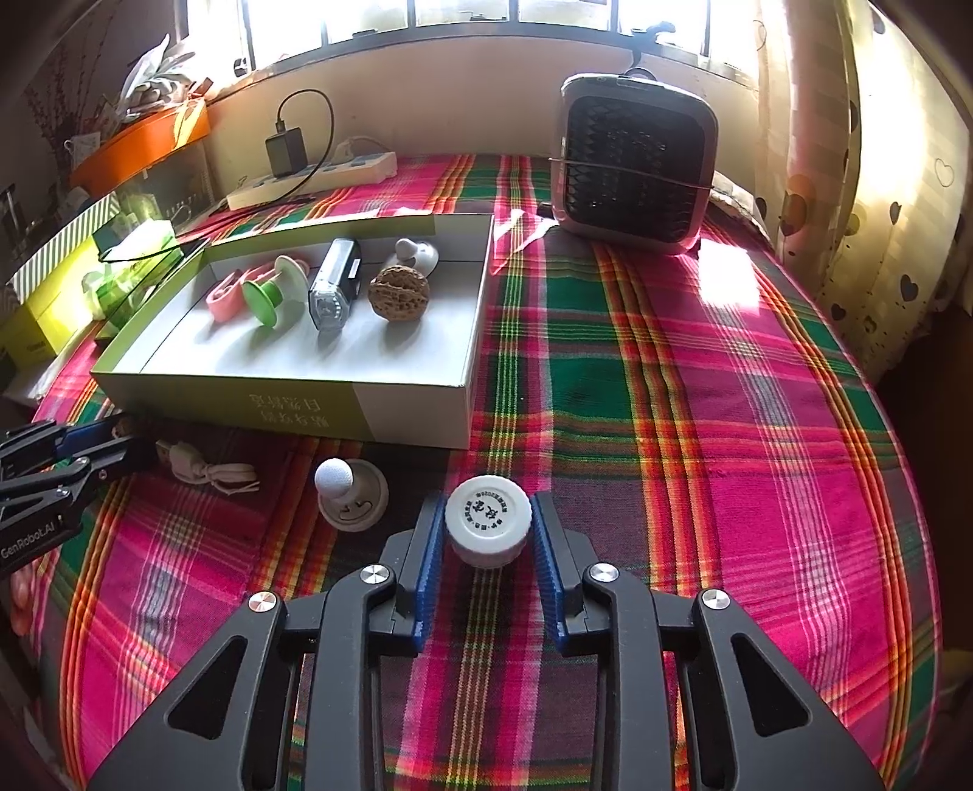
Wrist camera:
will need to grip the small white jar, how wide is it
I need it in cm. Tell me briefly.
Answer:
roughly 2.6 cm
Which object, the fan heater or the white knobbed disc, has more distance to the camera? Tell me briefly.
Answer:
The fan heater, I'd say.
